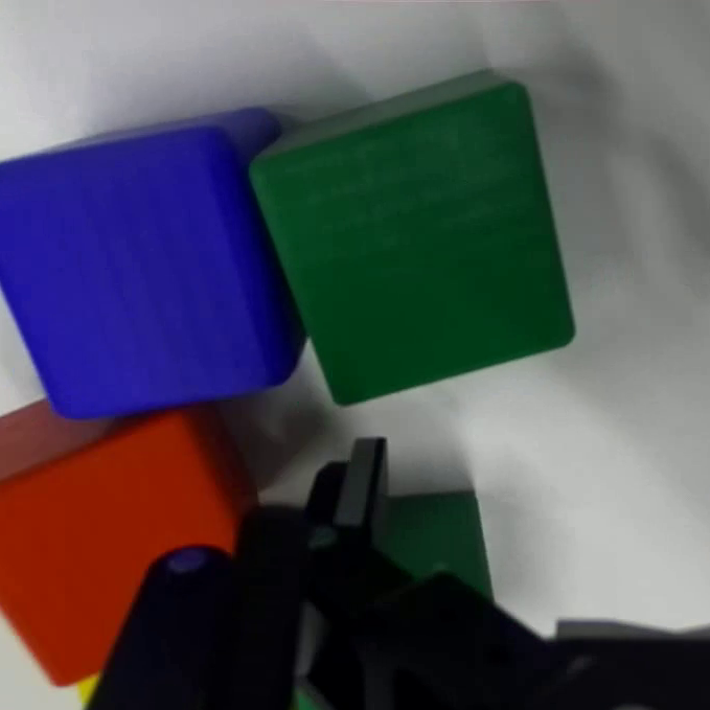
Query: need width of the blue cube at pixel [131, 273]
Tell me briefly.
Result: Approximately 5.0 cm.
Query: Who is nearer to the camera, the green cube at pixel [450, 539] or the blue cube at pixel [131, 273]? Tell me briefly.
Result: It's the blue cube.
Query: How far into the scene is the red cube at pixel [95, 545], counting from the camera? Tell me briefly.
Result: Close to 15.6 cm.
